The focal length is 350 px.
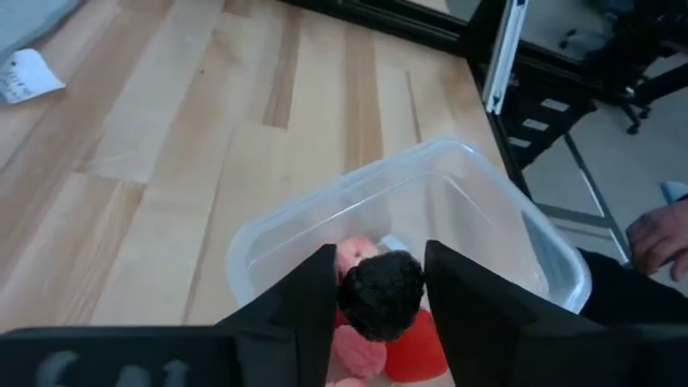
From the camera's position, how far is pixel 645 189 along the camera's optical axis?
2.251 m

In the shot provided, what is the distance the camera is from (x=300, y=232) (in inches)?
6.68

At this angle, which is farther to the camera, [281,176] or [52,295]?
[281,176]

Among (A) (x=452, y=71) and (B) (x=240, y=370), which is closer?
(B) (x=240, y=370)

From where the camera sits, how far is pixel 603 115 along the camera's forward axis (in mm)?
2730

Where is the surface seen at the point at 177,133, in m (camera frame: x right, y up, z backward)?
(-0.131, 0.049, -0.267)

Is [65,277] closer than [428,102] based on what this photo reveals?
Yes

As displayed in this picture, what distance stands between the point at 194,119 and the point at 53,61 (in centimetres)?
11.4

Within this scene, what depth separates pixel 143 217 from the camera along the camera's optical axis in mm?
221

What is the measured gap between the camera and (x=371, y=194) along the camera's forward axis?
19.7 centimetres

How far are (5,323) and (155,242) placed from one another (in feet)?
0.244

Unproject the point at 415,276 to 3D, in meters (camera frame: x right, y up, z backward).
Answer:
(0.019, -0.022, -0.097)

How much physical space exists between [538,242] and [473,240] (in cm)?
4.5

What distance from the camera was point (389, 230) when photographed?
263 millimetres

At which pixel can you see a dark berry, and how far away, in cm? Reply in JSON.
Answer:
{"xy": [381, 292], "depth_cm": 9.2}

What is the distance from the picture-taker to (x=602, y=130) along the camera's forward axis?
2.565 m

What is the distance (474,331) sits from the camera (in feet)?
0.238
